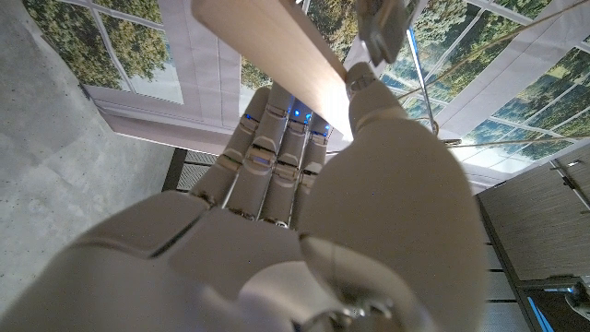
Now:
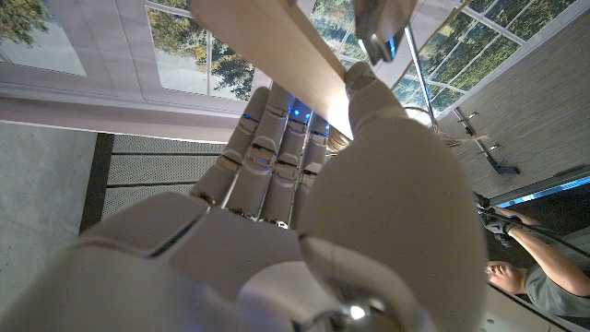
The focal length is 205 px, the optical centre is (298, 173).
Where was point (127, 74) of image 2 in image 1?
[214, 104]
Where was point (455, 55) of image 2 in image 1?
[567, 99]
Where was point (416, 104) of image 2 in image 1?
[501, 149]
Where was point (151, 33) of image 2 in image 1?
[240, 72]
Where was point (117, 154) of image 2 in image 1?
[188, 163]
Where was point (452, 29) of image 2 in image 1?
[567, 71]
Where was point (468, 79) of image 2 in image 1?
[582, 127]
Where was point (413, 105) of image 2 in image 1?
[498, 150]
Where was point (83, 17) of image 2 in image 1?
[191, 60]
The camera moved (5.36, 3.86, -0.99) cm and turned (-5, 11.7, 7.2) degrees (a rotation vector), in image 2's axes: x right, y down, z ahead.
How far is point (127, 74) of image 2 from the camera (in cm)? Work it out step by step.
Same point in image 1: (214, 104)
Lens distortion: small, but non-square pixels can throw off triangulation
Estimated depth: about 51.3 cm
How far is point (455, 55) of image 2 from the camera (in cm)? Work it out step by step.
Same point in image 1: (567, 99)
Lens distortion: small, but non-square pixels can throw off triangulation
Estimated depth: about 69.5 cm
